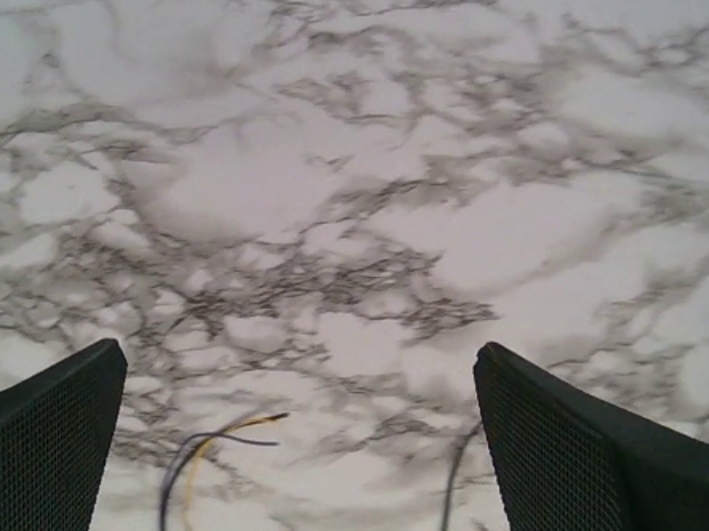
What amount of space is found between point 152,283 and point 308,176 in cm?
12.5

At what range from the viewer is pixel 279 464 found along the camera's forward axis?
36.7 cm

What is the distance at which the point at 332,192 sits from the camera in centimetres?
42.2

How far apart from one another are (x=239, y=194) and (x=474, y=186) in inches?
6.59

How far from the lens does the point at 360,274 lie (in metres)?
0.41

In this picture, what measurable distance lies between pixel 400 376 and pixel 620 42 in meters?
0.34

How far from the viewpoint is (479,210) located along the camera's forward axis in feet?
1.48

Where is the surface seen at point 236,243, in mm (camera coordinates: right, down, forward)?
(-76, -14, 395)

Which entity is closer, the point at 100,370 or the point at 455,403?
the point at 100,370

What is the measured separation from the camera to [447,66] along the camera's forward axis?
1.559ft

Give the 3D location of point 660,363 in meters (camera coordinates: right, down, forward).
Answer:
(0.215, 0.069, 0.455)

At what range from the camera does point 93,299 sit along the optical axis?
14.25 inches

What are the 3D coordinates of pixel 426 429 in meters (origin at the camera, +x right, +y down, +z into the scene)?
(0.045, 0.103, 0.397)

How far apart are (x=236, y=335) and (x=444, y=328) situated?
136 mm

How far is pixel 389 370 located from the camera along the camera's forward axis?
0.40m

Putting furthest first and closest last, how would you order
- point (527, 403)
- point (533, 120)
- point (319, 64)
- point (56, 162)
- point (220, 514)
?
point (533, 120), point (319, 64), point (56, 162), point (220, 514), point (527, 403)

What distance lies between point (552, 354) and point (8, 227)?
35.8 centimetres

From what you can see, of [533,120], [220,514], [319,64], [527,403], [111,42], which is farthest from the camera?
[533,120]

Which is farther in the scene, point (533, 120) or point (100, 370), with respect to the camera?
point (533, 120)

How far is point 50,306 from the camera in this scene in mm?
354

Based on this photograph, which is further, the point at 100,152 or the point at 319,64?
the point at 319,64

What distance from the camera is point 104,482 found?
13.31 inches
